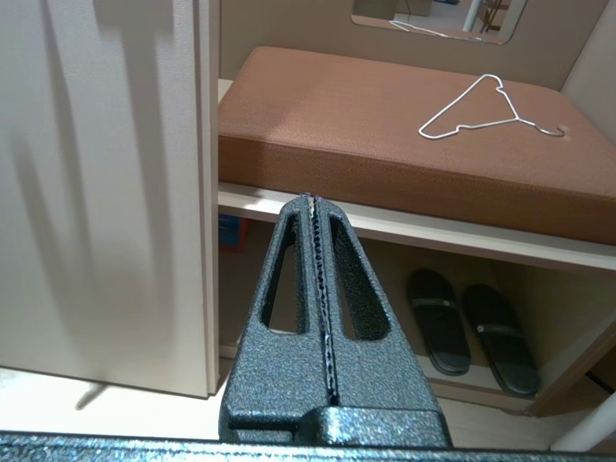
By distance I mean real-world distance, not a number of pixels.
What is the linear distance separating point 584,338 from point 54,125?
0.90m

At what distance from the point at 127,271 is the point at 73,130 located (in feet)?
0.73

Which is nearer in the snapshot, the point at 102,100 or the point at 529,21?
the point at 102,100

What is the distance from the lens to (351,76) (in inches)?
33.64

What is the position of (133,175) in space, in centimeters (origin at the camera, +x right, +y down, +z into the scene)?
(-21.4, -6.8, 48.8)

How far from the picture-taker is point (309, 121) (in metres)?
0.67

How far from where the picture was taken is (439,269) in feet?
3.52

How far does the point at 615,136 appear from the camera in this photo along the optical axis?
0.79m

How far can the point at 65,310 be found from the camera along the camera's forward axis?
658mm

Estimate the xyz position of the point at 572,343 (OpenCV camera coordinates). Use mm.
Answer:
(480, 207, 801)

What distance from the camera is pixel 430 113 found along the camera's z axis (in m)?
0.76

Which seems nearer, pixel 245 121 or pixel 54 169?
pixel 54 169

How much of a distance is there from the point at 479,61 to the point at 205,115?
2.462 feet

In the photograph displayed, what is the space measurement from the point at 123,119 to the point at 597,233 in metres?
0.70

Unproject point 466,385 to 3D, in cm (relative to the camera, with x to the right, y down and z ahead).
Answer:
(31.2, 30.9, 85.3)

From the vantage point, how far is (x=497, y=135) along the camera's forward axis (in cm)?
71.9

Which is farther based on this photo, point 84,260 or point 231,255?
point 231,255

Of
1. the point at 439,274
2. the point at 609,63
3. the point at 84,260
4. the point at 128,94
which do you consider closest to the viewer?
the point at 128,94

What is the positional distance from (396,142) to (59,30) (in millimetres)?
470

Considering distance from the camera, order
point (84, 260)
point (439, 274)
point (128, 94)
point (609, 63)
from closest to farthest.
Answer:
point (128, 94) < point (84, 260) < point (609, 63) < point (439, 274)

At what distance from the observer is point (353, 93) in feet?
2.57

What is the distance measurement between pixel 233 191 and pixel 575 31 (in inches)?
31.57

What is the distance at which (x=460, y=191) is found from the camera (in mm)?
644
